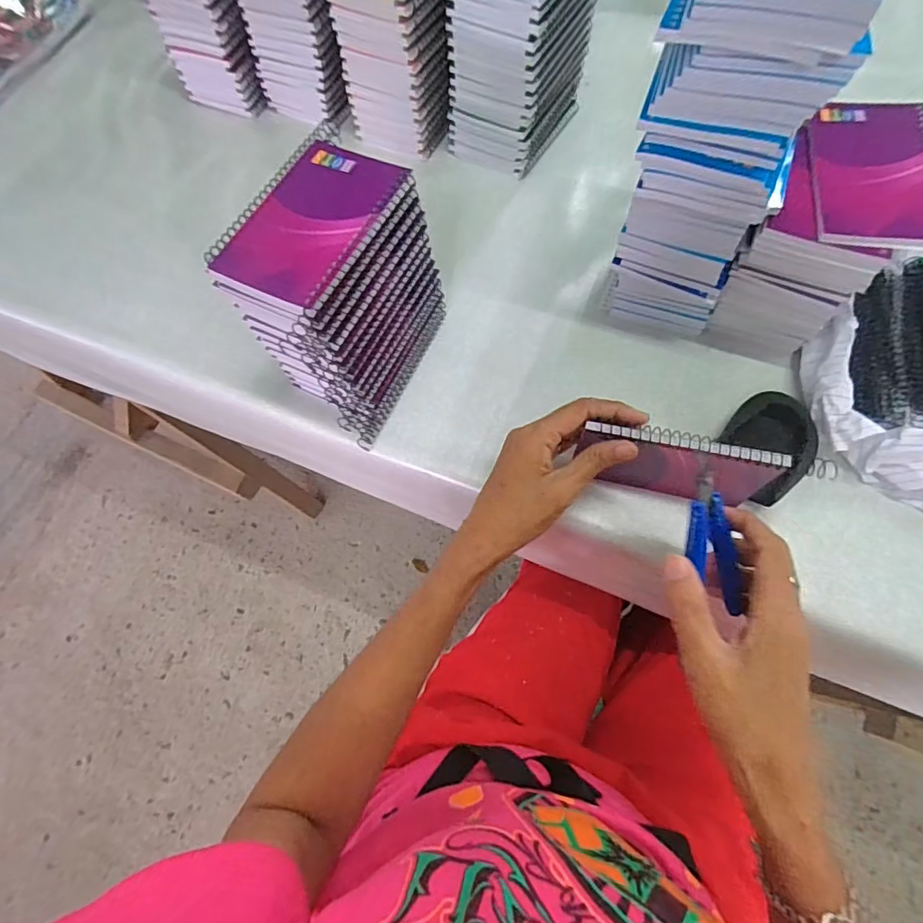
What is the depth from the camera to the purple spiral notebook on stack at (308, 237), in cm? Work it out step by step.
Opposite edges: (357, 153), (251, 295)
True size across the line of sight: about 11.8 cm
Size in the image = sqrt((357 - 251)^2 + (295 - 153)^2) = 177 px
Focal length: about 520 px
Distance from the camera = focal length * true size / size in the image = 520 * 11.8 / 177 = 34.7 cm
